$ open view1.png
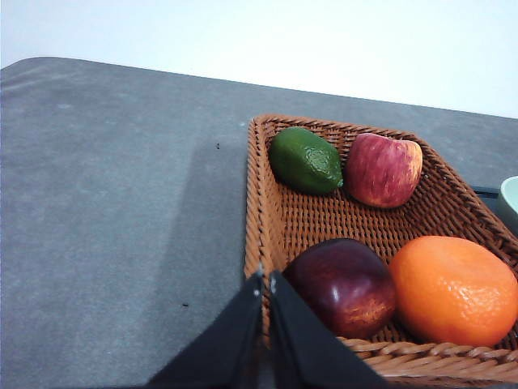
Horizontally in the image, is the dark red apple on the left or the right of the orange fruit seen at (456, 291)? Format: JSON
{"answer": "left"}
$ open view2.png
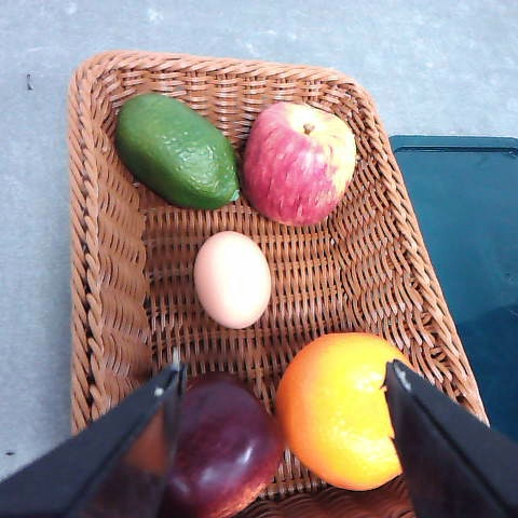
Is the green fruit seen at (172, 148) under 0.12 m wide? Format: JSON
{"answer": true}
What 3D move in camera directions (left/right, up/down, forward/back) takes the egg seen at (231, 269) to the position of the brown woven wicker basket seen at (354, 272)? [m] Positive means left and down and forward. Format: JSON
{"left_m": -0.076, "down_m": 0.003, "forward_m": 0.055}
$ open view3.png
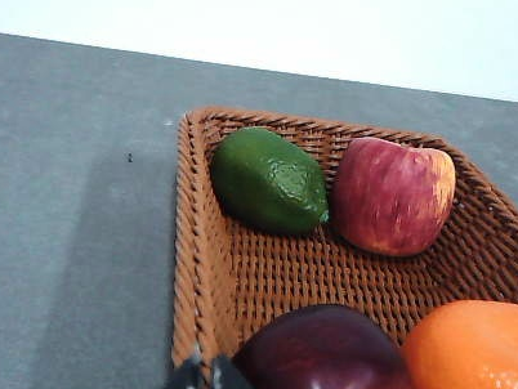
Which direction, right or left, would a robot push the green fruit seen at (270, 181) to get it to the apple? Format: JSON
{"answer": "right"}
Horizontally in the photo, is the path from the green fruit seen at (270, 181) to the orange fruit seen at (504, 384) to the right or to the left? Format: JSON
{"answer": "right"}
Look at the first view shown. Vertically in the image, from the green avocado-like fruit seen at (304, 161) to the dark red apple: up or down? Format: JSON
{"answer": "down"}
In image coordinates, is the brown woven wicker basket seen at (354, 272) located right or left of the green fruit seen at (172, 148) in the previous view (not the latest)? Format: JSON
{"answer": "right"}
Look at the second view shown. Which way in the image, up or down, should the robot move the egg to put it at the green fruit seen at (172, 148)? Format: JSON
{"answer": "up"}
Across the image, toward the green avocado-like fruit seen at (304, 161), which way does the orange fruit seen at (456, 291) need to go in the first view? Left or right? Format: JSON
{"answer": "left"}
